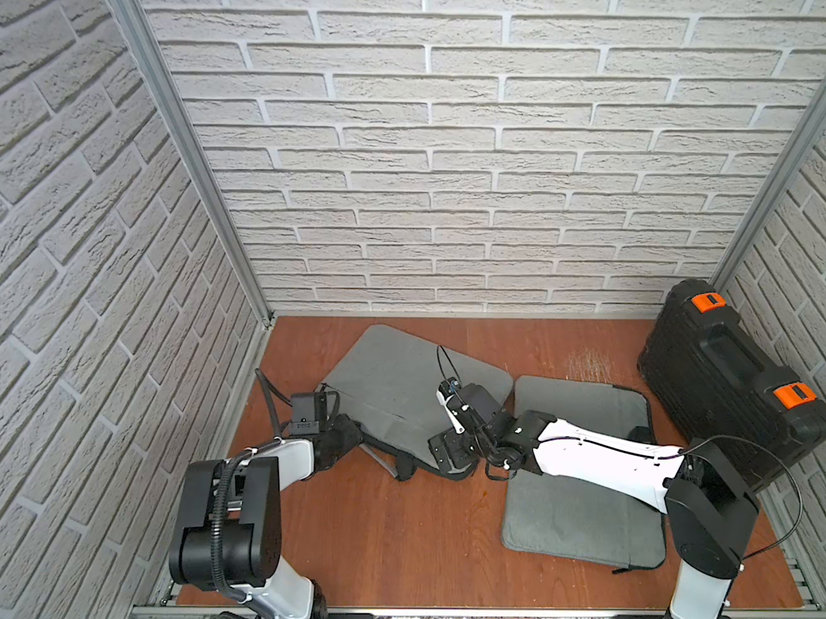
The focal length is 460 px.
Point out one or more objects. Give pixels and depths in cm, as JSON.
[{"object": "black plastic tool case", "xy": [703, 368], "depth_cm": 87.7}]
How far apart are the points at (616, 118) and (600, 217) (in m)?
0.223
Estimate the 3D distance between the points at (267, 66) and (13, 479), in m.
0.742
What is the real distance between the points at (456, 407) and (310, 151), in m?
0.636
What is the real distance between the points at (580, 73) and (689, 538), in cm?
77.5
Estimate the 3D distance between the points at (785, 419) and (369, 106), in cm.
90.4
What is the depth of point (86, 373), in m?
0.669
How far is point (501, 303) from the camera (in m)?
1.244
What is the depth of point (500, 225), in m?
1.069
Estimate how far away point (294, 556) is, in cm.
84.1
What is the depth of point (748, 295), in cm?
107.4
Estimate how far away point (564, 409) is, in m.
1.014
